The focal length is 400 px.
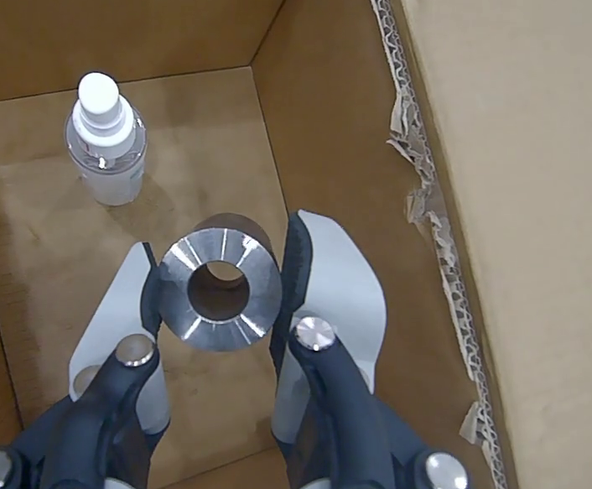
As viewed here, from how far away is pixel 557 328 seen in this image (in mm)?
196

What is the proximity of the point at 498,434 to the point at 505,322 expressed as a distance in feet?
0.15

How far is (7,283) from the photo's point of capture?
247mm

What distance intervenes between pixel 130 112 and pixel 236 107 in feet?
0.49

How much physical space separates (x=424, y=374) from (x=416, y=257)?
5.8 cm

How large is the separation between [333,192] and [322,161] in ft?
0.07

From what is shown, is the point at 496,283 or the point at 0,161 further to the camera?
the point at 0,161

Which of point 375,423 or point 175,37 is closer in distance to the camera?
point 375,423

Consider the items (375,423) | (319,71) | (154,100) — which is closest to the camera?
(375,423)

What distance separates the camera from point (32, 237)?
0.832 feet

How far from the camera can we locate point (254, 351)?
30.5 cm

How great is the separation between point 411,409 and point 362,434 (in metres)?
0.17

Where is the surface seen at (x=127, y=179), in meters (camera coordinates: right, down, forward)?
(-0.095, -0.034, 0.215)

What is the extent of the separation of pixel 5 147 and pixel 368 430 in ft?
0.96

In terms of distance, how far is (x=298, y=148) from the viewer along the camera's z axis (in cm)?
27.5

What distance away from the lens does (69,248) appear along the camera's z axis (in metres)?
0.26

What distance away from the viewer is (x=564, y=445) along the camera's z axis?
0.19 meters

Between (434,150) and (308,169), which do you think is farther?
(308,169)

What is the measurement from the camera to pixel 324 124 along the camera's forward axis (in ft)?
0.78

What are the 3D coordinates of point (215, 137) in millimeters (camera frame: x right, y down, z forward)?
(-63, -78, 303)

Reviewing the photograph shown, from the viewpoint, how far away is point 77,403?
7.5 cm

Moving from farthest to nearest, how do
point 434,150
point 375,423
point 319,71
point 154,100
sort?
point 154,100 → point 319,71 → point 434,150 → point 375,423

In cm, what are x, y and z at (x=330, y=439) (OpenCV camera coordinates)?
(0.6, 3.5, 7.4)
